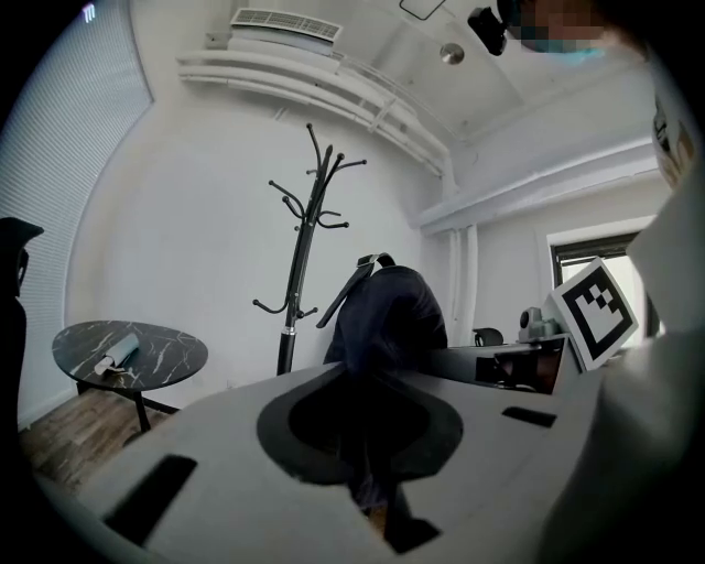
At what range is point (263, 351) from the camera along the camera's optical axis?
1015mm

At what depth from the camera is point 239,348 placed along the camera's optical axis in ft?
3.104

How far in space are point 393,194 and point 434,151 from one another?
71.9cm

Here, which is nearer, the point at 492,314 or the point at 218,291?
the point at 218,291

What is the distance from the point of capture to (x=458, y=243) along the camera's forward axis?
1.464 metres

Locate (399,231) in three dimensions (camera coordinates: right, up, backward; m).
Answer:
(0.472, 0.491, -1.607)

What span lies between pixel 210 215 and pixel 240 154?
0.576m

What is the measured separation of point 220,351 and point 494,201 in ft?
7.690

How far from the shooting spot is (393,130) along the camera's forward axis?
4.253 ft

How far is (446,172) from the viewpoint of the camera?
1.405m

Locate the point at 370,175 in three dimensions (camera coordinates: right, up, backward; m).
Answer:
(0.183, 1.057, -1.507)

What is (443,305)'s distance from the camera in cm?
152.7

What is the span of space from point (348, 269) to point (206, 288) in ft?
3.402

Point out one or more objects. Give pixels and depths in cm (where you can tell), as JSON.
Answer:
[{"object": "cloth", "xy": [387, 315]}, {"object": "coat stand", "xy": [304, 237], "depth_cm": 54.5}]

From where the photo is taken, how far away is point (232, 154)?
38.26 inches

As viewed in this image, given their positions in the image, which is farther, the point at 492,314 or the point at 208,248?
the point at 492,314

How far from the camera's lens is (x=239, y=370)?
0.925m

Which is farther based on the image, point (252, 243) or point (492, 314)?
point (492, 314)
